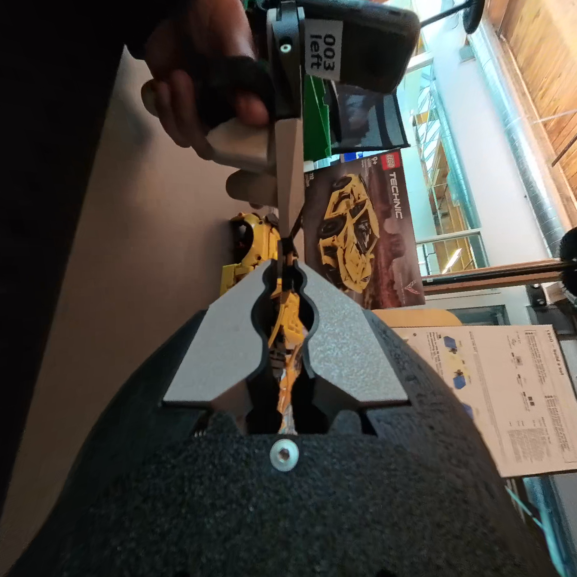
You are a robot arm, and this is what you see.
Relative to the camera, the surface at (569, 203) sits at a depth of 3033 mm.
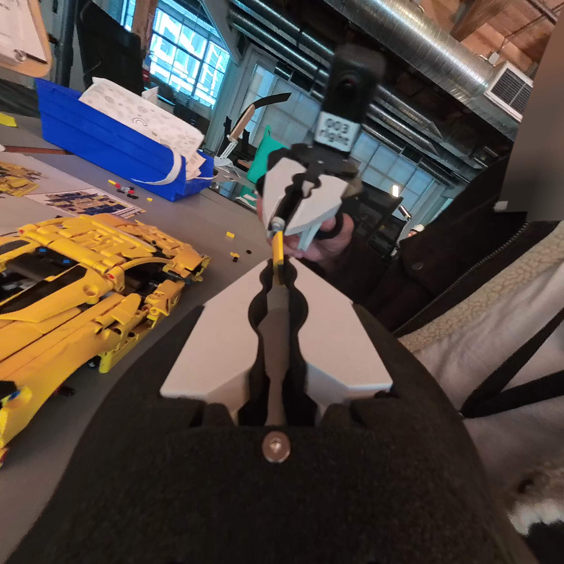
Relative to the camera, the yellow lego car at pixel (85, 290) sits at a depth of 157 mm.
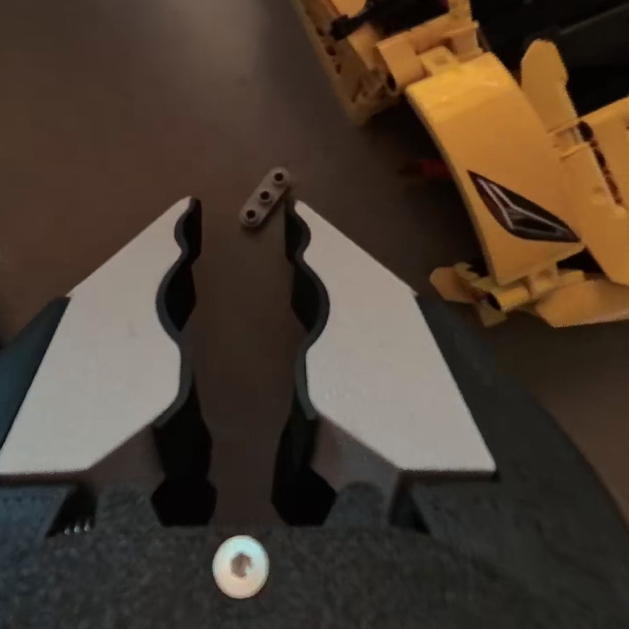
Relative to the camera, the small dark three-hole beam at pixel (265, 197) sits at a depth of 154 mm.
